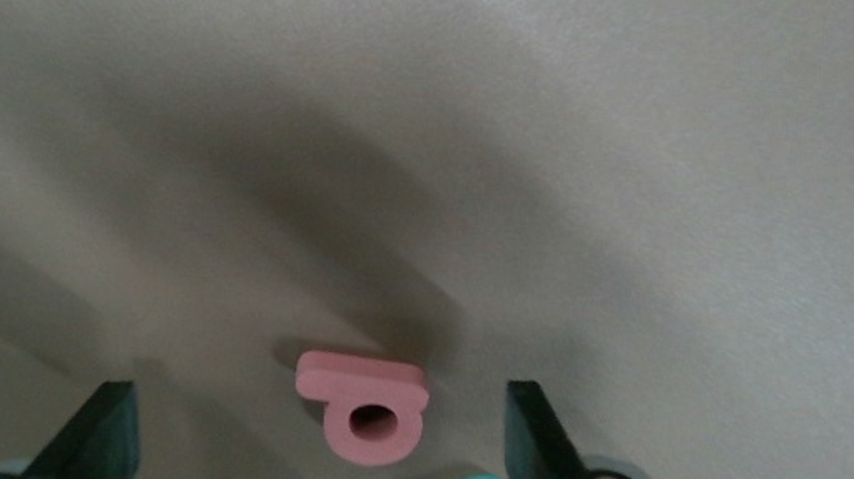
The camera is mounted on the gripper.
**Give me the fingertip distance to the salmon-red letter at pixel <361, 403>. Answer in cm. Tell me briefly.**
roughly 1.3 cm

